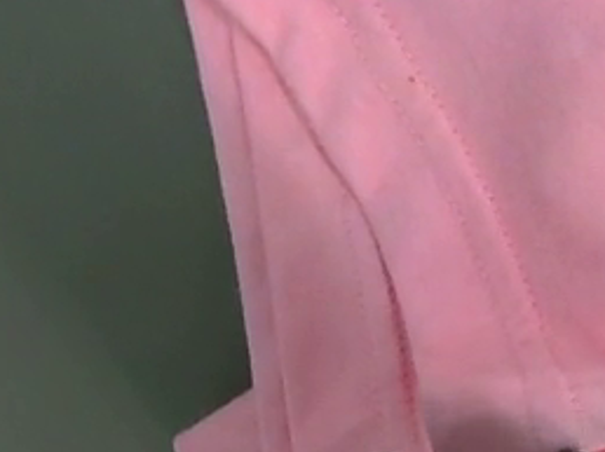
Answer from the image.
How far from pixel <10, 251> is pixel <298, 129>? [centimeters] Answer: 7.0
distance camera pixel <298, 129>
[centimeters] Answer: 17.8
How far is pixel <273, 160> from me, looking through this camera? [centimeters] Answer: 18.0
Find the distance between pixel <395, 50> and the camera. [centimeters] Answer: 16.8
